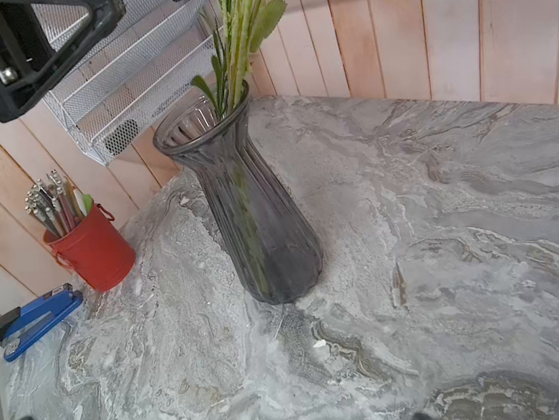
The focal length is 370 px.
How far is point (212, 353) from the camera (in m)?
0.427
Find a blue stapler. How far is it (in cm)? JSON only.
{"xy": [16, 330], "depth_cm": 59.5}
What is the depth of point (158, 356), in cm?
46.4
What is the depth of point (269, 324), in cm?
41.6
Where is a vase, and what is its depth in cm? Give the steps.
Position in the image: (267, 233)
Opposite edges: (191, 100), (291, 301)
Span in pixels = √((291 − 191)² + (301 − 100)²) = 225 px
Actual span ≈ 22.2 cm
Distance from the camera = focal length × actual span / span in pixels = 370 × 22.2 / 225 = 36.5 cm
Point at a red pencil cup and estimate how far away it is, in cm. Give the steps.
Position in the image: (93, 251)
Opposite edges: (77, 226), (113, 286)
Span in pixels = √((113 − 77)² + (286 − 226)²) = 70 px
Actual span ≈ 11.2 cm
Distance from the camera = focal length × actual span / span in pixels = 370 × 11.2 / 70 = 59.2 cm
